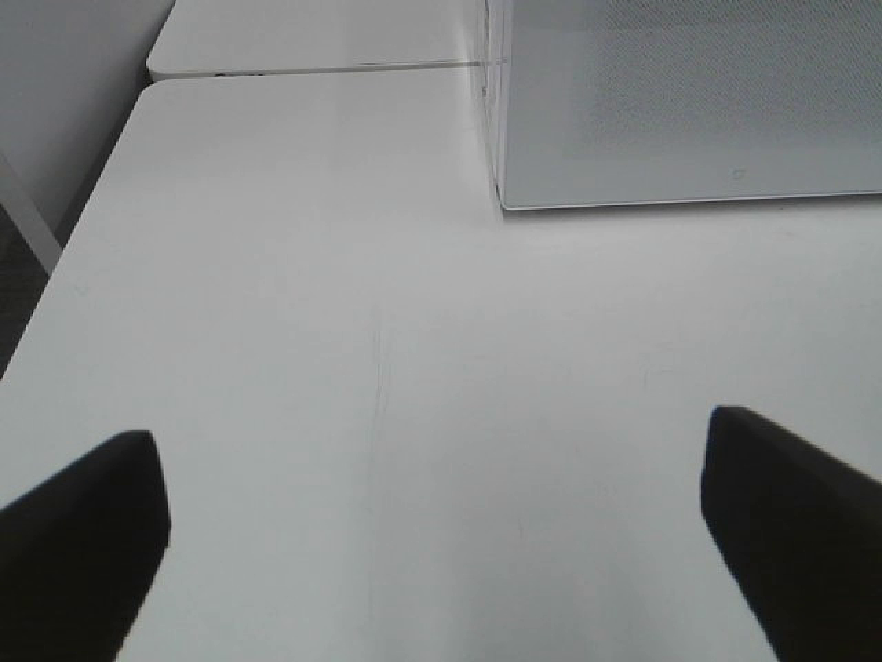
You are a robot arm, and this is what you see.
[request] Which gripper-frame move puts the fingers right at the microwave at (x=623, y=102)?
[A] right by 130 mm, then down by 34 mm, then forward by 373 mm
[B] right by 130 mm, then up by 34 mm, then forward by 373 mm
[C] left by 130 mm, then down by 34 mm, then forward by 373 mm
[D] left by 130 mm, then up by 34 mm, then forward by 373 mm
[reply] [B] right by 130 mm, then up by 34 mm, then forward by 373 mm
